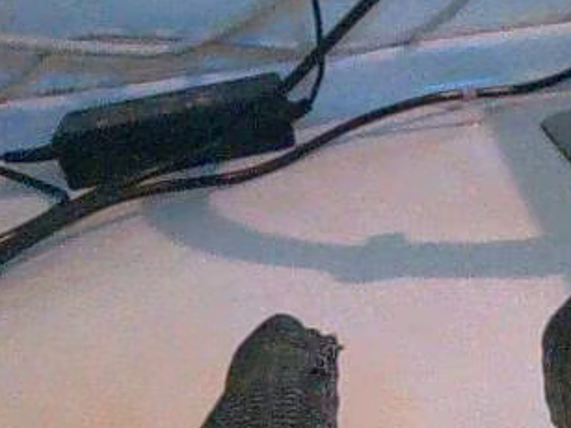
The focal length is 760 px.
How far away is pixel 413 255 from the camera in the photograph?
308mm

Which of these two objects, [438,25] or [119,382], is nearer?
[119,382]

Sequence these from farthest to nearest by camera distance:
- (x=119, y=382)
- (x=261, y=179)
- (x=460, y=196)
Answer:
(x=261, y=179) > (x=460, y=196) > (x=119, y=382)

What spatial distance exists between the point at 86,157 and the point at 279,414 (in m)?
0.39

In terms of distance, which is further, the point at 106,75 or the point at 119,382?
the point at 106,75

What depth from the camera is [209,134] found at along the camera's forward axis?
0.45m

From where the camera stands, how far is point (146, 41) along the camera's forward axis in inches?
18.63

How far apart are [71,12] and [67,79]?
39mm

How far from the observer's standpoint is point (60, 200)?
1.448ft

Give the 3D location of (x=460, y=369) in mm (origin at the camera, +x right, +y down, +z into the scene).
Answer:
(56, 50, 233)

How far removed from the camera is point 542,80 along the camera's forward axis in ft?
1.54

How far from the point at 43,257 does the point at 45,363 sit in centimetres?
9.5

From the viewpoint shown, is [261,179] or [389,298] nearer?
[389,298]

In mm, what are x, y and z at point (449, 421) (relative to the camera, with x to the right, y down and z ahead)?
(48, 61, 211)

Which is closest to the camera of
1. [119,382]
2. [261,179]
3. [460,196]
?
[119,382]

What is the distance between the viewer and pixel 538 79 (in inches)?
18.55

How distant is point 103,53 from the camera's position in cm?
46.9

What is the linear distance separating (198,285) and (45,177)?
0.18 meters

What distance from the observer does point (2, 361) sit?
296mm

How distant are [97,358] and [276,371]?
0.703 feet

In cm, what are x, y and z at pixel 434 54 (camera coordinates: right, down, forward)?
(9.3, -9.7, 47.0)

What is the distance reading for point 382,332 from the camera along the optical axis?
261mm

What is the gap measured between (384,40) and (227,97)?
4.20 inches
